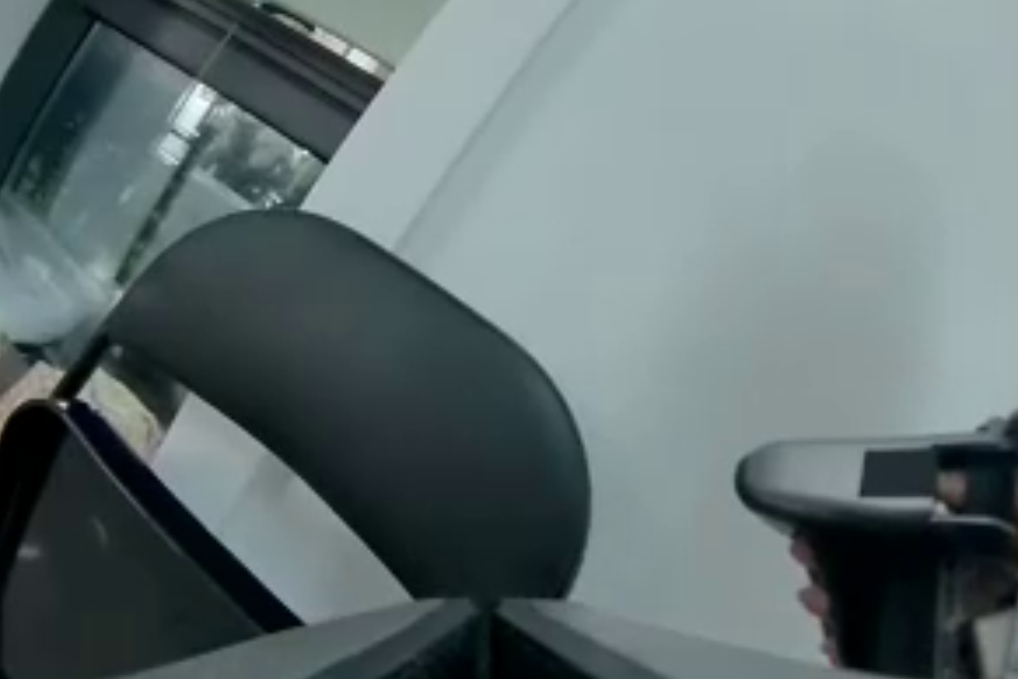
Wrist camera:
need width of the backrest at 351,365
roughly 7 inches
